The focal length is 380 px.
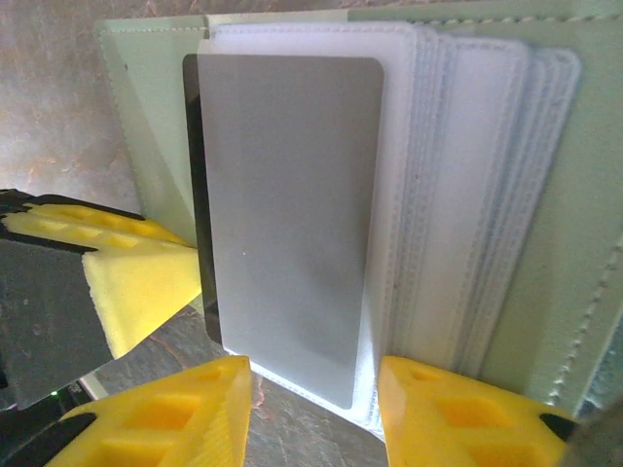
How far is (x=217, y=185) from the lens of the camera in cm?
10.0

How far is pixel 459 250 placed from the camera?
68 mm

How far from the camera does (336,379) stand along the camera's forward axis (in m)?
0.10

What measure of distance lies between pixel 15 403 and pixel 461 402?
132 millimetres

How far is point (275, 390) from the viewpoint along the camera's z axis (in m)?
0.14

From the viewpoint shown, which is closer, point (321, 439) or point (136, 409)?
point (136, 409)

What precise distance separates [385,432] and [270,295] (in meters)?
0.04

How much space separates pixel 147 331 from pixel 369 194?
3.52 inches

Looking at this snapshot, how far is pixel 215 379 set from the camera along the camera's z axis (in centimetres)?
7.7

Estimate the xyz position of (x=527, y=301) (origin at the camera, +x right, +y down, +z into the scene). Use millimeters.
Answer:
(38, 13, 67)

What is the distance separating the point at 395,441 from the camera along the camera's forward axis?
7.9cm

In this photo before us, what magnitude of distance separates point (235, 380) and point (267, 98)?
0.06 meters

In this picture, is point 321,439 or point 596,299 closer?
point 596,299

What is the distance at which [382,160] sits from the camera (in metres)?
0.07

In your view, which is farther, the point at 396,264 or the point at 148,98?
the point at 148,98

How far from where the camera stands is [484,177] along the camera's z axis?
0.06 metres

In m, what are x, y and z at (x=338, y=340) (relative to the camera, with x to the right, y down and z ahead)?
(0.006, 0.027, 0.092)

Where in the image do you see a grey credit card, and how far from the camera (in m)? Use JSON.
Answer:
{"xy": [292, 213], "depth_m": 0.087}
